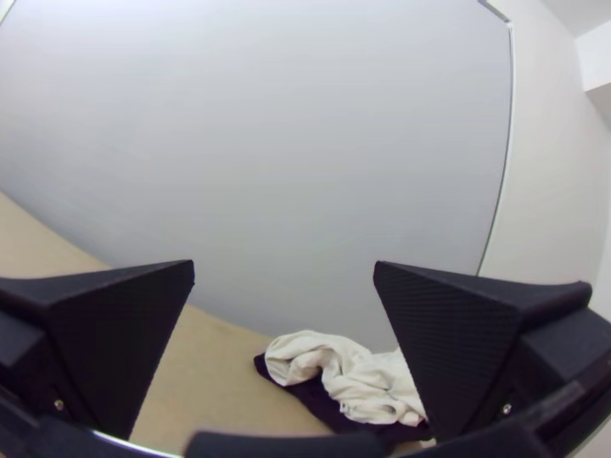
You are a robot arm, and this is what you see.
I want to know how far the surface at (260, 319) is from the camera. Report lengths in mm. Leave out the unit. 627
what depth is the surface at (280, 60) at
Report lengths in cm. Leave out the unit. 58.6
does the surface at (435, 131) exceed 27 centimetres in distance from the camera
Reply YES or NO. YES
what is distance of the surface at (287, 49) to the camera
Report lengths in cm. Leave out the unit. 58.5
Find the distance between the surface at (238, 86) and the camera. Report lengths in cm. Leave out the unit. 57.9
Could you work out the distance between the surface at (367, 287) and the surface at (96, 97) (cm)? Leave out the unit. 81.1
